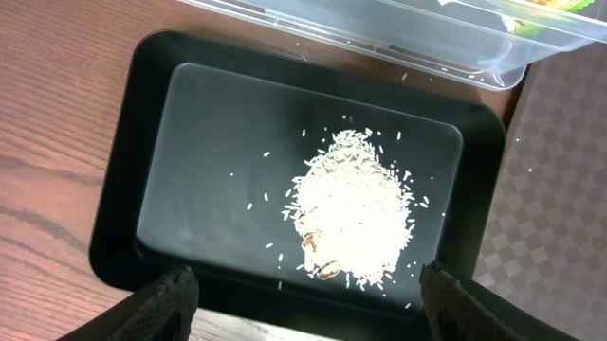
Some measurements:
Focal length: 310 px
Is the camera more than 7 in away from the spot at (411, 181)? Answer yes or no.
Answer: Yes.
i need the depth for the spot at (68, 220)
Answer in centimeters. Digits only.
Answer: 25.6
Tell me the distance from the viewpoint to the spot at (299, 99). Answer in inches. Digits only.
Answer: 9.9
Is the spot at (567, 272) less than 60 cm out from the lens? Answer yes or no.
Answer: Yes.
